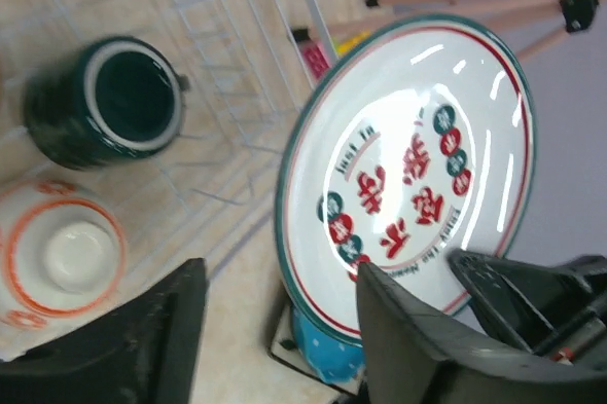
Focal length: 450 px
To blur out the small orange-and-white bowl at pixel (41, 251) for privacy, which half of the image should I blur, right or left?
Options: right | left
left

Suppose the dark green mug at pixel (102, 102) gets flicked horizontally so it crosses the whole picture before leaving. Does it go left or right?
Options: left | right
right

